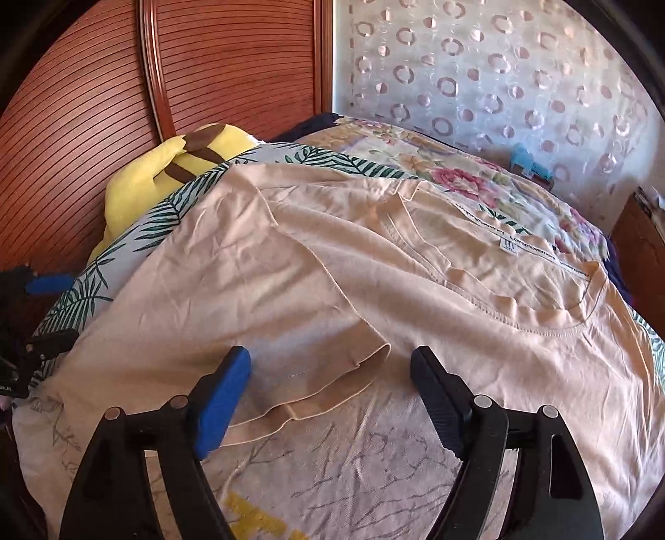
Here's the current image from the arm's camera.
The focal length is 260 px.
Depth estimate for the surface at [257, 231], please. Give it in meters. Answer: 0.158
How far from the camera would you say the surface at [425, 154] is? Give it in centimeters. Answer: 84.6
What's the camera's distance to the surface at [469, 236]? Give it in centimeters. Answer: 15.8
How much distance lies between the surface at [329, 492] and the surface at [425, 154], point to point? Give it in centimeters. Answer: 102.3
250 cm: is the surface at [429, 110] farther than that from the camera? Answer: nope
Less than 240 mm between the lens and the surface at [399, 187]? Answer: yep
